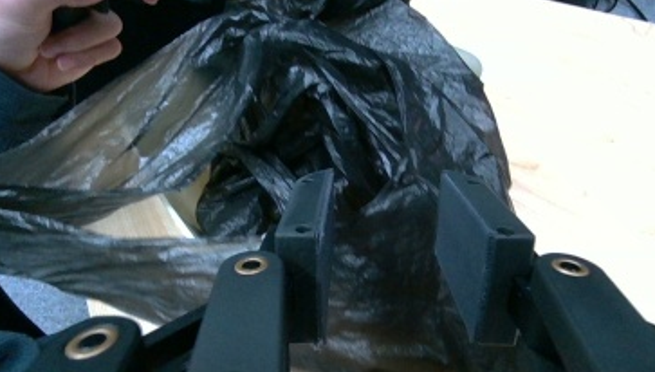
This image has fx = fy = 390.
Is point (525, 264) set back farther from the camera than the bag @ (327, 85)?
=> nope
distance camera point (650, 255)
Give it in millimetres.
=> approx. 238 millimetres
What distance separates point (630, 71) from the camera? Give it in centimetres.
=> approx. 35.5 centimetres
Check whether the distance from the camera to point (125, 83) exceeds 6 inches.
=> yep
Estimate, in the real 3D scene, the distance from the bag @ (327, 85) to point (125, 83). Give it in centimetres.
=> approx. 9.5 centimetres
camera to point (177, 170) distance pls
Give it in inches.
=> approx. 6.9 inches
